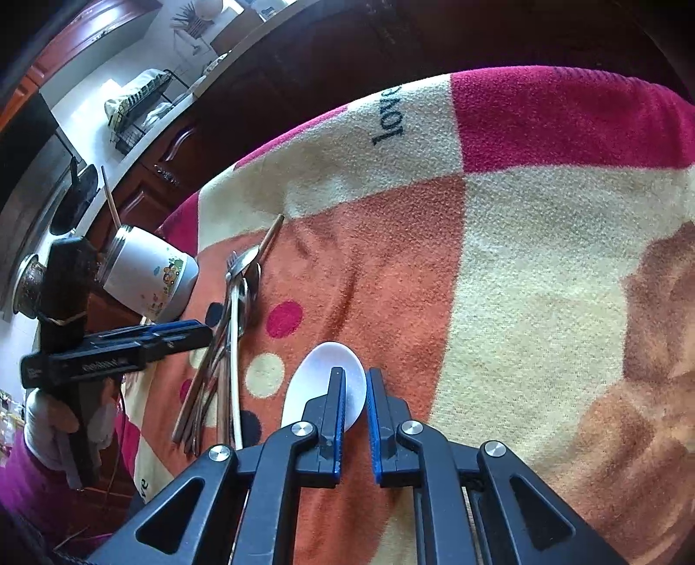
Operator: distance camera the spot at pixel column 379, row 131
Round it. Answer in a sentence.
Robot: The camera is separated from the spot at pixel column 379, row 131 by 16 cm.
Operator: does the spot at pixel column 403, row 81 sit closer to the lens than the spot at pixel column 448, row 184 does
Robot: nope
Operator: Which is nearest the camera out of the spot at pixel column 328, row 473 and the spot at pixel column 203, row 319? Answer in a sentence.
Robot: Looking at the spot at pixel column 328, row 473 and the spot at pixel column 203, row 319, what sits nearer the lens is the spot at pixel column 328, row 473.
Operator: How far apart are the spot at pixel column 203, row 319 and the spot at pixel column 560, row 367 in real space, point to point? Round it. Answer in a sentence.
Robot: Measured point to point, the spot at pixel column 203, row 319 and the spot at pixel column 560, row 367 are 29 cm apart.
Operator: I'm wondering how far the spot at pixel column 403, row 81 is from the spot at pixel column 448, row 184. Round it. Answer in a sentence.
Robot: Measured point to point, the spot at pixel column 448, row 184 and the spot at pixel column 403, row 81 are 78 cm apart.
Operator: How far does the camera sit from the spot at pixel column 401, row 521? Round it. Answer in a sentence.
Robot: From the viewpoint of this photo, the spot at pixel column 401, row 521 is 9 cm away.
Operator: Depth reading at the spot at pixel column 560, row 367? Round it. Answer in a sentence.
Robot: Seen from the camera, the spot at pixel column 560, row 367 lies at a depth of 8 cm.
Operator: What's the straight distance from the spot at pixel column 379, row 131 over to the spot at pixel column 328, row 473? Round it. Answer in a sentence.
Robot: distance from the spot at pixel column 379, row 131 to the spot at pixel column 328, row 473 is roughly 20 cm
